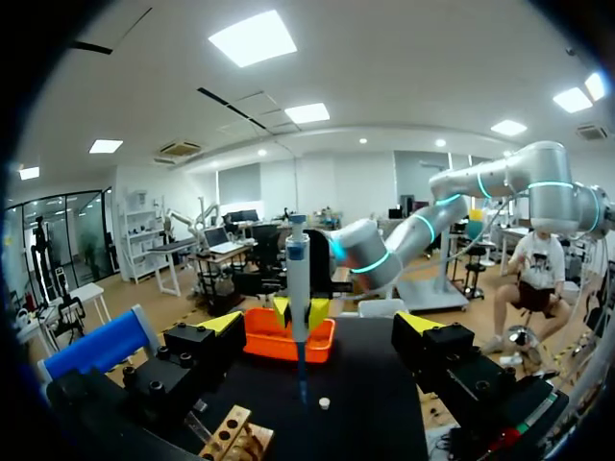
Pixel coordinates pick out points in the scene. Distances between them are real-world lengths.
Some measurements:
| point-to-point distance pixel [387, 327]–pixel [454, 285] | 2.39 m |
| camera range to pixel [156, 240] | 3.70 m |
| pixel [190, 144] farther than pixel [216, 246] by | 0.91 m |
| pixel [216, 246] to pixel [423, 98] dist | 3.32 m |
